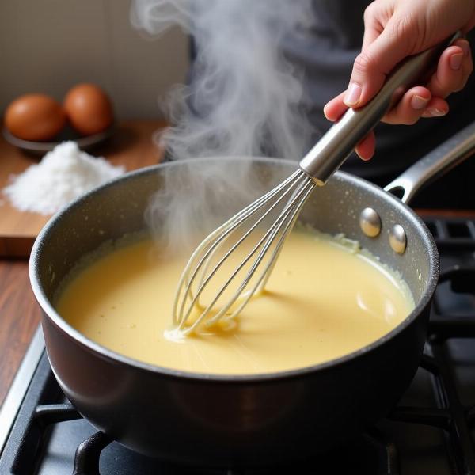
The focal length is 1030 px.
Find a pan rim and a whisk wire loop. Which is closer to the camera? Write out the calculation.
Pan rim: pixel (225, 378), depth ~ 52.6 cm
Whisk wire loop: pixel (221, 237), depth ~ 67.1 cm
Compare the depths: 52.6 < 67.1
Closer: pan rim
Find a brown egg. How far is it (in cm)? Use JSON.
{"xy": [34, 117], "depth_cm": 94.5}
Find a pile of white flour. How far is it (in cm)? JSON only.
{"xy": [58, 180], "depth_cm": 87.1}
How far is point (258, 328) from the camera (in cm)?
68.9
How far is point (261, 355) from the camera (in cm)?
66.1
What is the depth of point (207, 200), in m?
0.800
